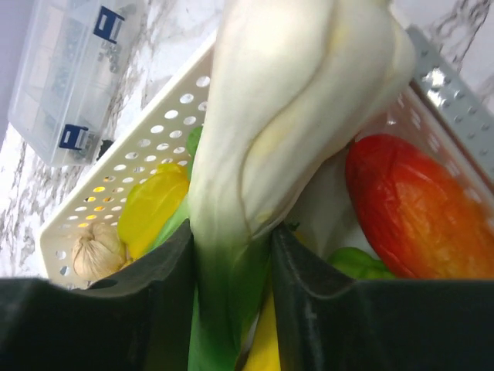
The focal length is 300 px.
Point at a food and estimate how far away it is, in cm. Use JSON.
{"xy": [428, 231], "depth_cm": 12.3}
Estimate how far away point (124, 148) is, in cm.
19.2
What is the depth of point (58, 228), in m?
0.249
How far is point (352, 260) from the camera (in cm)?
16.0
